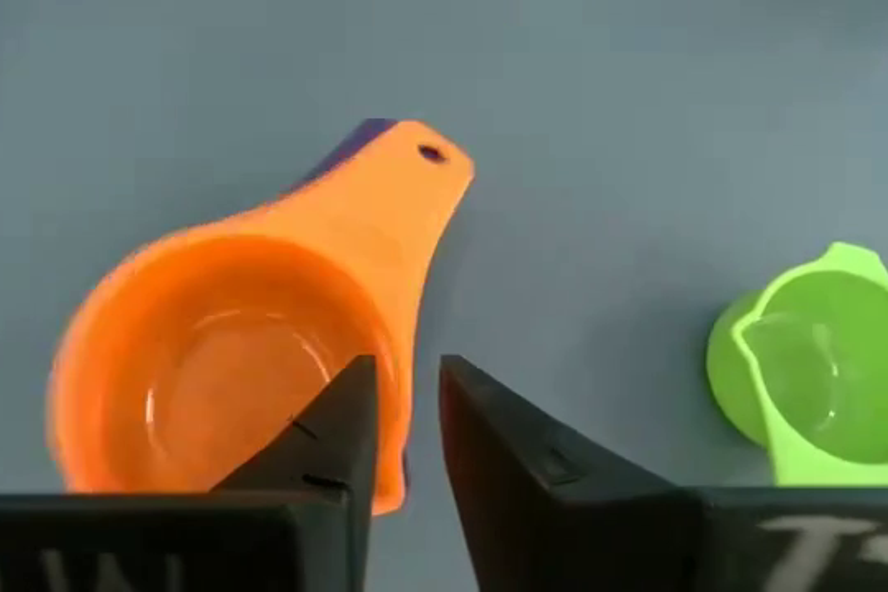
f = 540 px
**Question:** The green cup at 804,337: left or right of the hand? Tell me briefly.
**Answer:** Right!

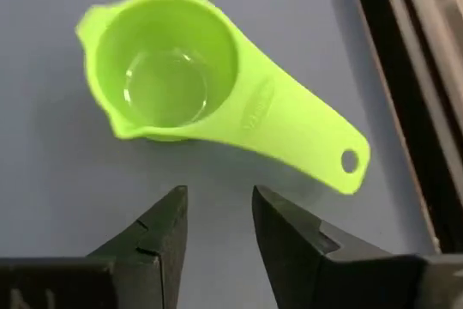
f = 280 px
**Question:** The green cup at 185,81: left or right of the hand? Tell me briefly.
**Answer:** Left!

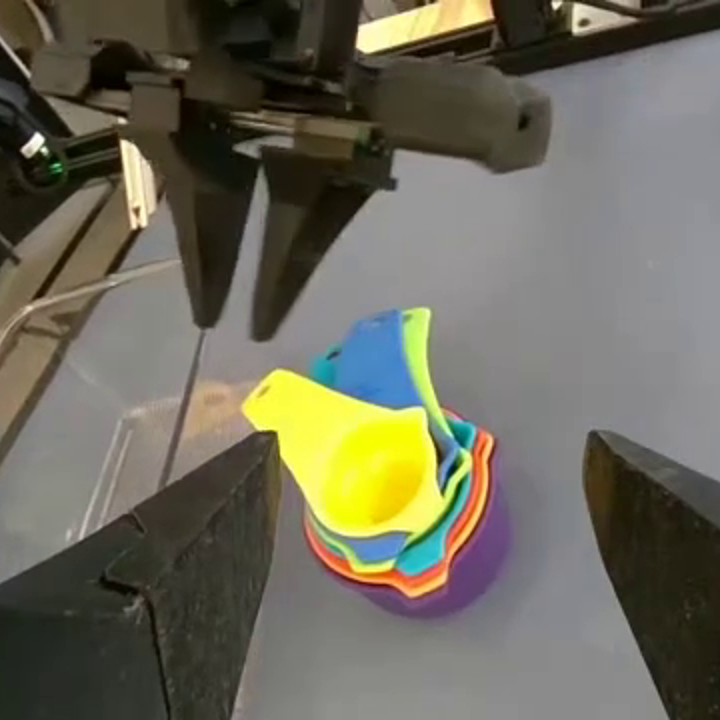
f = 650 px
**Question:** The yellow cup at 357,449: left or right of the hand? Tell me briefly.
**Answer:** Left!

